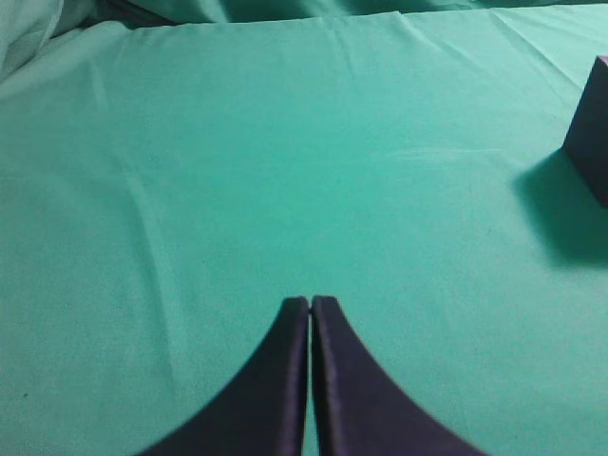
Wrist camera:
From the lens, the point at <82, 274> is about 0.313 m away.
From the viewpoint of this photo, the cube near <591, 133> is 0.346 m away.
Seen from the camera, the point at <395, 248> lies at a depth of 0.314 m.
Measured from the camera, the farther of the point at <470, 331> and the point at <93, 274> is the point at <93, 274>.
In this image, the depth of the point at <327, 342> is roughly 0.093 m.
